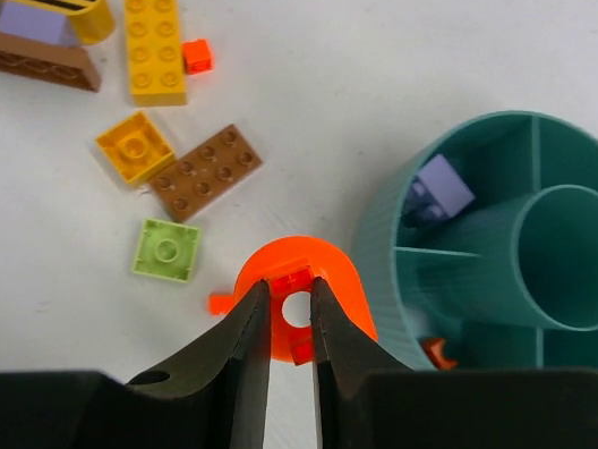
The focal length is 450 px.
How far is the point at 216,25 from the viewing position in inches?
11.75

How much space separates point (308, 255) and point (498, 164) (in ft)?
0.49

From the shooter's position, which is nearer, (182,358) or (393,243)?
(182,358)

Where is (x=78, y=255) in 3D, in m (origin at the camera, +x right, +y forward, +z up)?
(-0.128, 0.262, -0.018)

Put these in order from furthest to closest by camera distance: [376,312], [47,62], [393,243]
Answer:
[47,62] > [376,312] > [393,243]

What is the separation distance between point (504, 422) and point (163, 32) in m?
0.29

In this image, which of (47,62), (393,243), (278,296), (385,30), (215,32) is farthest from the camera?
(385,30)

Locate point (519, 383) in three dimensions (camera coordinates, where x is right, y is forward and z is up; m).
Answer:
(0.017, 0.033, -0.012)

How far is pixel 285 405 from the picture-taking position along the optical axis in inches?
10.62

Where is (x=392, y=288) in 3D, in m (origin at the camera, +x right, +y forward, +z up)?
(0.041, 0.195, -0.028)

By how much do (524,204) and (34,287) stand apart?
0.851 feet

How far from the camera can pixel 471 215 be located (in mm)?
231

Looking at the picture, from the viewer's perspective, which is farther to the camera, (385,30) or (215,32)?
(385,30)

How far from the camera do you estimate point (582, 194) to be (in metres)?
0.19

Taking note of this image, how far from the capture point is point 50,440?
0.103ft

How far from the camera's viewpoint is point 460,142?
246mm

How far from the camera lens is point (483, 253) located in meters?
0.20

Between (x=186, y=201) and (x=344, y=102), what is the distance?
12.6 cm

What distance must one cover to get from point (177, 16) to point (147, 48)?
0.03 meters

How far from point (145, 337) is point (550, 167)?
0.831 ft

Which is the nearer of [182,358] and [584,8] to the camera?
[182,358]

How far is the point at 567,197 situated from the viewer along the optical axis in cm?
19.9

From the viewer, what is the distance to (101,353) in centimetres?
25.6
